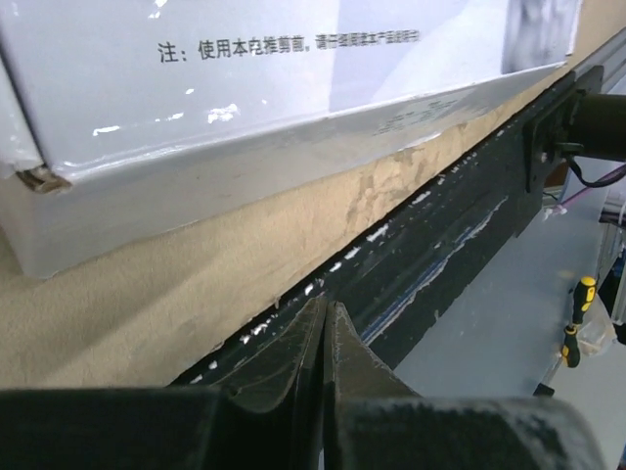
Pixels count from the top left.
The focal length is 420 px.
Tell me which of pixel (505,39) and pixel (409,215) is more distant from the lens. pixel (409,215)
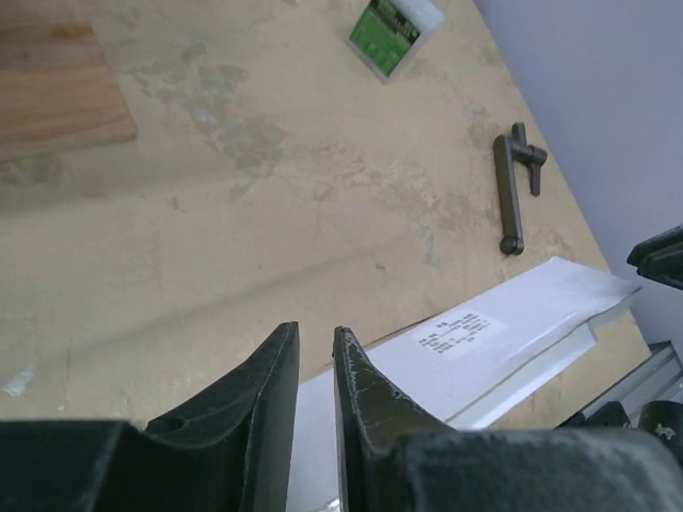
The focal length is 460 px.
Tell me which of pixel (614,234) and pixel (504,233) is more distant from the lens. pixel (614,234)
